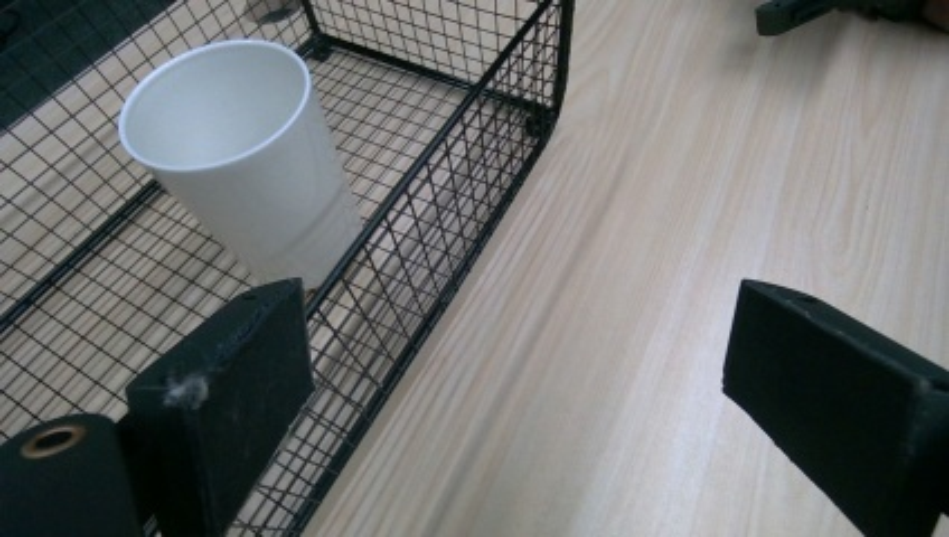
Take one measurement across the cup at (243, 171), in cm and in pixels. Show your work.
Actual span ≈ 6.7 cm
Edges: (196, 218), (317, 98)
Span in pixels = √((317 - 196)² + (218 - 98)²) = 170 px
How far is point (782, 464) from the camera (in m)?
0.212
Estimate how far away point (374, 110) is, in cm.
33.2
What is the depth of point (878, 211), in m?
0.276
